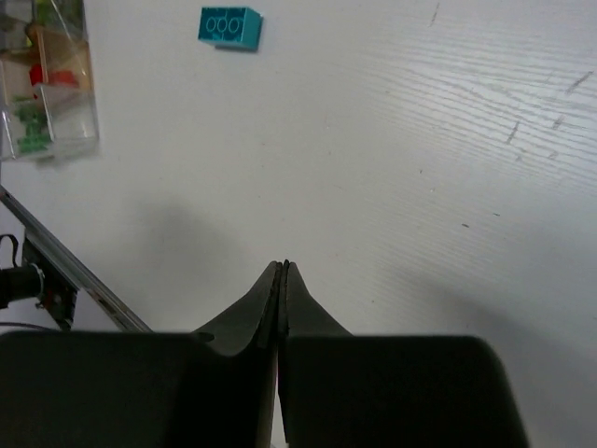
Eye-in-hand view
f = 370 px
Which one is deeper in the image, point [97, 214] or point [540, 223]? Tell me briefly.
Probably point [97, 214].
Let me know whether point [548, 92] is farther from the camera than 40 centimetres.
Nope
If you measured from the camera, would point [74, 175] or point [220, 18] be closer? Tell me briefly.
Pretty sure it's point [220, 18].
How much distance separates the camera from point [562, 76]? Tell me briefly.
22.4 centimetres.
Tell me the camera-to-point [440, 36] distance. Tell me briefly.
Around 26.1 centimetres.
